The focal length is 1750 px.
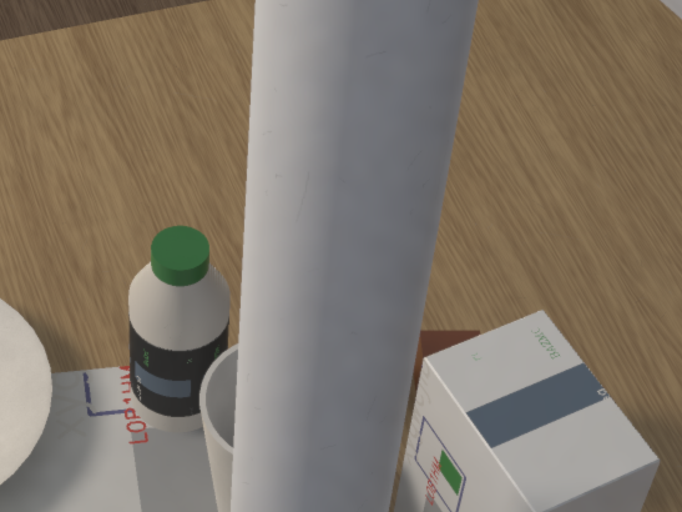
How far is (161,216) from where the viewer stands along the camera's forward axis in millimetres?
1073

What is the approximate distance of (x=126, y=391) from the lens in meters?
0.986

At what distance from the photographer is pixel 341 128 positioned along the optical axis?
0.505m

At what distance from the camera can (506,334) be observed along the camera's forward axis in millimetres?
816

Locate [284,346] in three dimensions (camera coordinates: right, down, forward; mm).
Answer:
(-19, 30, 588)

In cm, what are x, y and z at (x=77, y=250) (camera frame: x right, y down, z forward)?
(-15.8, -0.3, 105.0)

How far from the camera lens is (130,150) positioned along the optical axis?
3.632 feet

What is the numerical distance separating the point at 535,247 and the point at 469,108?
12.4cm

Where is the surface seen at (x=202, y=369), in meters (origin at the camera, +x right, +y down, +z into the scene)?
(-0.074, 0.060, 0.932)

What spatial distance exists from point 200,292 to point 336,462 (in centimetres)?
28.0

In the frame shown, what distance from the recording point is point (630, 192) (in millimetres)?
1118

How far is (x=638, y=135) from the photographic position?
1152mm

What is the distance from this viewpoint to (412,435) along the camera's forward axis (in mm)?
847

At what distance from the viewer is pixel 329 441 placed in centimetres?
62.3
